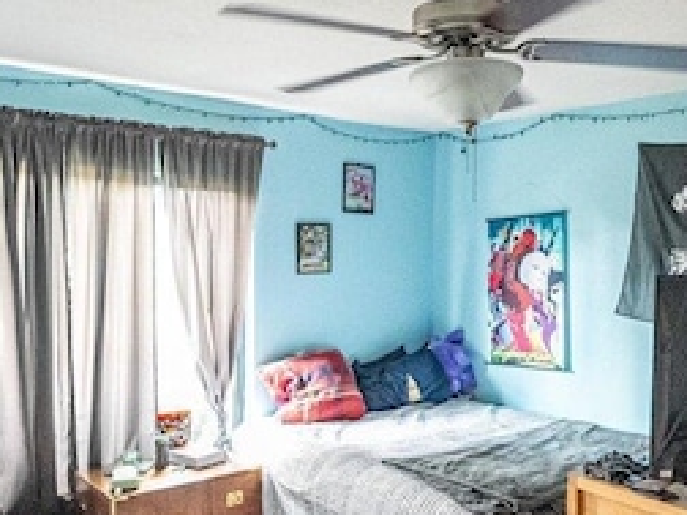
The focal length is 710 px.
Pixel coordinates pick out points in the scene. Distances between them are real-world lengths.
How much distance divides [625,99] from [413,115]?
112 centimetres

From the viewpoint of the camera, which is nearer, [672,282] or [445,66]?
[445,66]

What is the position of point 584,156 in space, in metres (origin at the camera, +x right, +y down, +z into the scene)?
(1.30, -0.54, 3.65)

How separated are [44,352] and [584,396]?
262cm

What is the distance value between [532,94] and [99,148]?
2002 mm

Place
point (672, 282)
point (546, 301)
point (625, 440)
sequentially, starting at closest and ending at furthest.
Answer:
point (672, 282) → point (625, 440) → point (546, 301)

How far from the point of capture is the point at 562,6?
2.12 metres

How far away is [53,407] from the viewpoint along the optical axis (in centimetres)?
324

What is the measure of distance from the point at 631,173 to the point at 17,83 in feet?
9.36

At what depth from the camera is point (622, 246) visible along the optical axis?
3434 millimetres

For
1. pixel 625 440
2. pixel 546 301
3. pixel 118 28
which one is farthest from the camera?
pixel 546 301

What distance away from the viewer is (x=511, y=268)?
401cm

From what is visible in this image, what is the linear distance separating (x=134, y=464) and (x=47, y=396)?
0.48m

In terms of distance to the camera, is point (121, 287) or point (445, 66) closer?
point (445, 66)

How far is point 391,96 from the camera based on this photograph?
3.40 meters

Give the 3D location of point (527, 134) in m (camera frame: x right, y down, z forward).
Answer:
(1.09, -0.71, 4.00)

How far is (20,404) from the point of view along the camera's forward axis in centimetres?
318

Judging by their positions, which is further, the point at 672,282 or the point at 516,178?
the point at 516,178

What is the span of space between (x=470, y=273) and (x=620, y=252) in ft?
3.46

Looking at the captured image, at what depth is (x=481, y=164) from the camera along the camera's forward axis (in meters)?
4.28

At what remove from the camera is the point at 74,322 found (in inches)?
131

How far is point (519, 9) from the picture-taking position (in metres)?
2.04

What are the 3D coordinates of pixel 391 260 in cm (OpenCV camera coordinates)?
(32, 2, 435)
